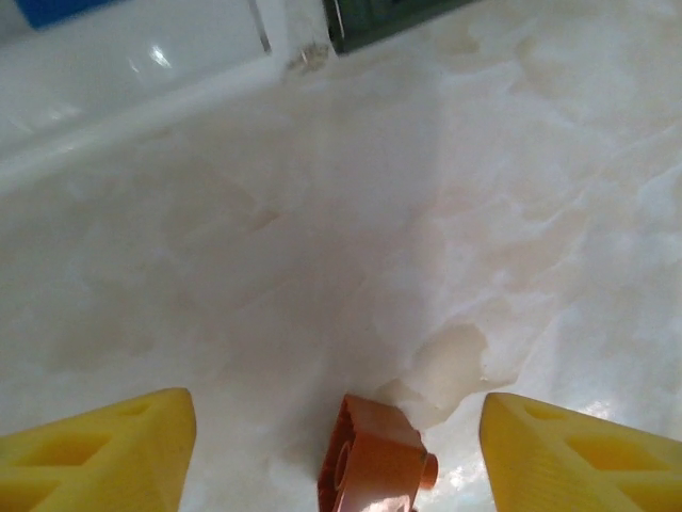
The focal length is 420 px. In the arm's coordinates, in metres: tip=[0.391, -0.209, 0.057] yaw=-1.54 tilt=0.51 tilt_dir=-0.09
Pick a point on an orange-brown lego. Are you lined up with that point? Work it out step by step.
Orange-brown lego: at (375, 459)
Where the gripper would land: (327, 372)
Offset right in the image ≈ 0.011 m
Offset up in the image ≈ -0.014 m
Image right, in the arm's axes = (cos(yaw), sin(yaw)) = (cos(-1.54), sin(-1.54)) = (0.031, -1.000)
Image up, in the arm's axes = (-sin(yaw), cos(yaw)) = (1.000, 0.031)
Move = offset right × image right + offset up × image up = 0.011 × (0.031, -1.000) + (-0.014) × (1.000, 0.031) = (-0.014, -0.011) m
New position = tip + move = (0.391, -0.209) + (-0.014, -0.011) = (0.377, -0.220) m
Length of the move = √((-0.014)² + (-0.011)²) = 0.018 m
Lined up (within 0.02 m)? 0.018 < 0.02, so yes
